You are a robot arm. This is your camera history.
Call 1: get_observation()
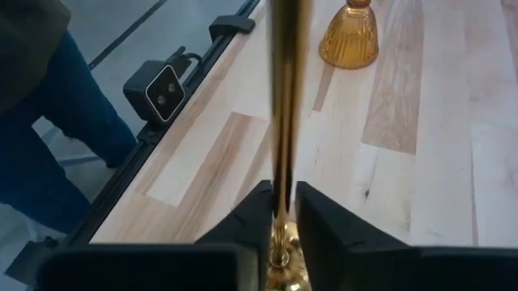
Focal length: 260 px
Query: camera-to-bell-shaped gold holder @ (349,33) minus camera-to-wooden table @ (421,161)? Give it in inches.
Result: 2.2 inches
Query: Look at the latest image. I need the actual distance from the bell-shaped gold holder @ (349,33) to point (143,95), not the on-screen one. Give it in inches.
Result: 8.6 inches
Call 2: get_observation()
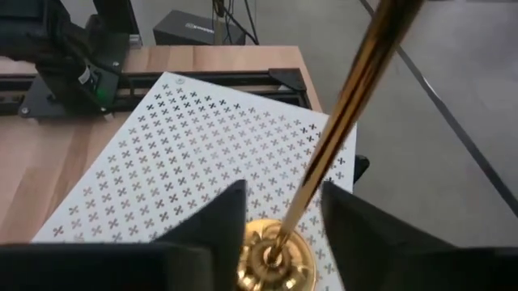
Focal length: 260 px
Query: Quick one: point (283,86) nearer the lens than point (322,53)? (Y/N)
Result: Y
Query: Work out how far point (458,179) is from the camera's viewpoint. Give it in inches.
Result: 59.5 inches
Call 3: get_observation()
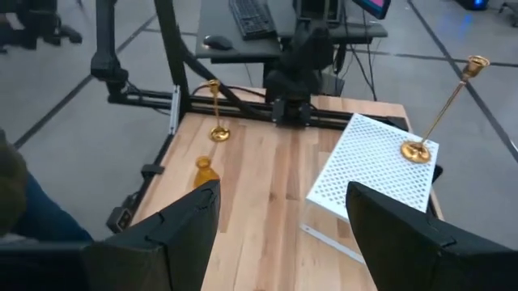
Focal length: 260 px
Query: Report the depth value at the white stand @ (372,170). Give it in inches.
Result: 23.1 inches
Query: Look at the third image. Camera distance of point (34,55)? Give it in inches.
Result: 97.1 inches
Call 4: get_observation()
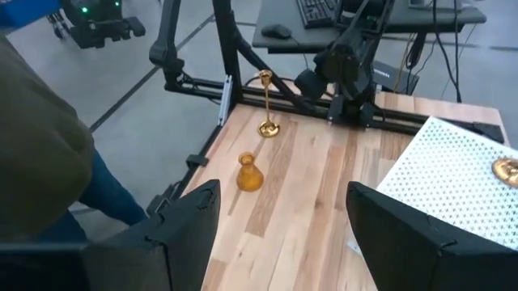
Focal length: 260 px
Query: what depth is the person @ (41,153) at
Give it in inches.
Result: 25.1 inches
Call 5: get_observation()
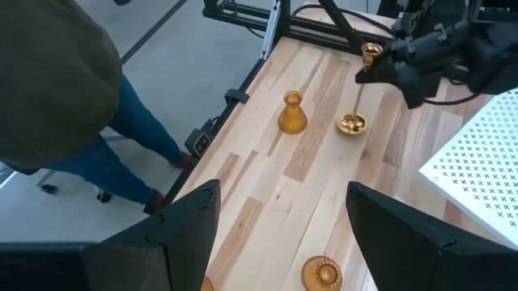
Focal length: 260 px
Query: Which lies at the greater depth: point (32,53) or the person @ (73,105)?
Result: the person @ (73,105)
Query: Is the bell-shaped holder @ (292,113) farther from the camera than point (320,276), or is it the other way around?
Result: the bell-shaped holder @ (292,113)
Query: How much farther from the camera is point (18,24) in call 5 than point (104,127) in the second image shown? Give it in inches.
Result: 3.7 inches
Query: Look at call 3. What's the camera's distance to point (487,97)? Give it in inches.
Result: 99.5 inches
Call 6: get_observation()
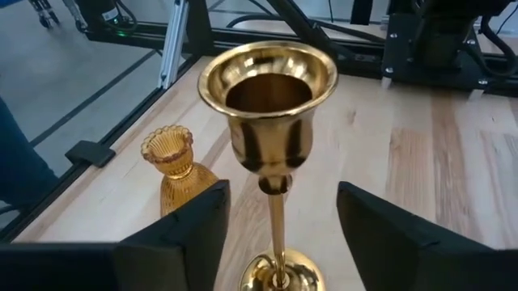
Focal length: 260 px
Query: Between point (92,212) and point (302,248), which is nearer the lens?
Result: point (302,248)
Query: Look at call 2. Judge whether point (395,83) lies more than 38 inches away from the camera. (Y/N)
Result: Y
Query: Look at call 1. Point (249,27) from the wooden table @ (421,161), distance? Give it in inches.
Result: 10.2 inches
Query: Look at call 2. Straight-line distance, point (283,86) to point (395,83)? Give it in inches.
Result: 72.2 inches
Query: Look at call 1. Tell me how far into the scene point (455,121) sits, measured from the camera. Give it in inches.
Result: 9.6 inches
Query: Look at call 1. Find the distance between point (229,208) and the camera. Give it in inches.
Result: 8.4 inches
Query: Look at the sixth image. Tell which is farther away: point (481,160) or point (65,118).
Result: point (65,118)
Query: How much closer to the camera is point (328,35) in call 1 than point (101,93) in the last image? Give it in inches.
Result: 58.9 inches
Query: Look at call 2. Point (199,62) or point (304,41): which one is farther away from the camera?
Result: point (304,41)
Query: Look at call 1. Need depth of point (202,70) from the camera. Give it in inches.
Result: 12.2 inches
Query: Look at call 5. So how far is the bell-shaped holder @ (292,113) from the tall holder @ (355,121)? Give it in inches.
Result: 5.7 inches
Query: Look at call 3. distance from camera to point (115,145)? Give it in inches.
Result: 70.8 inches
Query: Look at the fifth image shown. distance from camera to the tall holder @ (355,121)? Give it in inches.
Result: 23.4 inches
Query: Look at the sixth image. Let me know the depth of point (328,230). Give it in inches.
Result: 9.2 inches
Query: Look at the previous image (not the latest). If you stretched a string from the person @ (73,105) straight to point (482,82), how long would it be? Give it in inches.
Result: 32.5 inches
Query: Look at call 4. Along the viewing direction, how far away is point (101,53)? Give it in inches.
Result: 105.7 inches
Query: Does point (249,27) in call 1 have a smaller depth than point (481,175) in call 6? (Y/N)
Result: N
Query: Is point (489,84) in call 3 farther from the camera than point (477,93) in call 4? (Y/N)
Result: Y
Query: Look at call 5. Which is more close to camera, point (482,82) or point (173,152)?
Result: point (482,82)
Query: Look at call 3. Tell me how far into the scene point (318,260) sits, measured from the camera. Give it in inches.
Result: 23.1 inches
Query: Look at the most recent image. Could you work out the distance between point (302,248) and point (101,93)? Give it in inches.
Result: 77.9 inches
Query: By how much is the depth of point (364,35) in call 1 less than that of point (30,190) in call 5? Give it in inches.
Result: 46.3 inches
